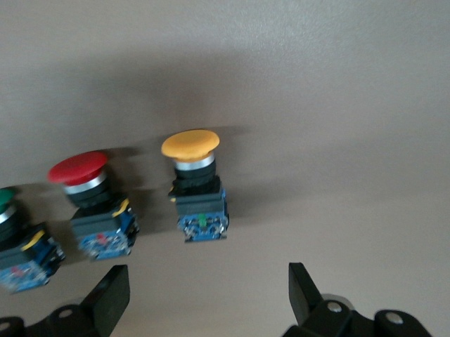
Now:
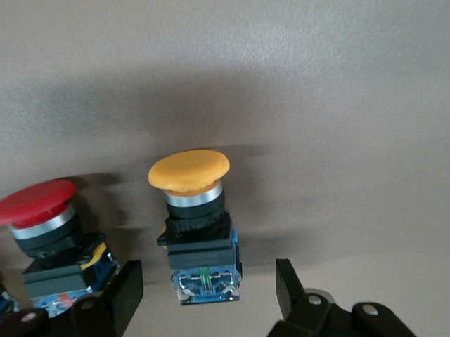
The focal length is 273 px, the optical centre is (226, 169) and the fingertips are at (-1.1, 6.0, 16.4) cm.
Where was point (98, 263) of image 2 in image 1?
[123, 213]
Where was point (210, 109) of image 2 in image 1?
[207, 93]
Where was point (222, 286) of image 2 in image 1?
[214, 228]
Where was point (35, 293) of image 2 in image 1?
[80, 233]
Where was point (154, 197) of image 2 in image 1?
[163, 165]
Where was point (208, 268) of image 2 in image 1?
[204, 214]
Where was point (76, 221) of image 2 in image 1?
[107, 183]
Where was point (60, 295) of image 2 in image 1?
[98, 235]
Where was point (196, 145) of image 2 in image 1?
[195, 126]
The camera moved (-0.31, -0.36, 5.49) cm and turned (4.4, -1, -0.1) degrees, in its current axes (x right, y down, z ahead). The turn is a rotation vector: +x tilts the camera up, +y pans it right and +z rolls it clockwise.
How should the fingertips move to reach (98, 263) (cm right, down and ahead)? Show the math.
Same point in image 1: (123, 213)
Lens distortion: small
Without the rotation = (123, 213) rotated by (-4.4, 1, 0.1) degrees = (127, 234)
Parallax in x = 127 - 98 = 29 px
Pixels from centre = 127 - 226 = -99 px
Depth = (focal length × move right - pixels from centre × move ahead) / parallax = (273 × (-0.31) - (-99) × 5.49) / 29 = (-84.63 - (-543.51)) / 29 = 458.88 / 29 = 15.8 cm
Right of the camera = (x - centre x) × depth / focal length = (98 - 226) × 15.8 / 273 = -7.4 cm
Down from the camera = (y - centre y) × depth / focal length = (263 - 169) × 15.8 / 273 = 5.4 cm
From the fingertips = (right, down, depth) - fingertips = (-7.4, 5.4, 15.8) - (-1.1, 6.0, 16.4) = (-6.3, -0.6, -0.6) cm
Between the fingers? no
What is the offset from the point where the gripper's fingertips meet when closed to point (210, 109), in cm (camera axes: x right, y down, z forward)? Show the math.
Same point in image 1: (207, 93)
Lens distortion: small
Without the rotation = (207, 93) rotated by (-4.4, 1, 0.1) degrees = (212, 115)
Parallax in y = 115 - 109 = 6 px, too small to triangulate
Depth by eye ≈ 14.4 cm
Right of the camera = (x - centre x) × depth / focal length = (210 - 226) × 14.4 / 273 = -0.8 cm
Down from the camera = (y - centre y) × depth / focal length = (109 - 169) × 14.4 / 273 = -3.2 cm
From the fingertips = (right, down, depth) - fingertips = (-0.8, -3.2, 14.4) - (-1.1, 6.0, 16.4) = (0.3, -9.2, -2.0) cm
Between the fingers? no
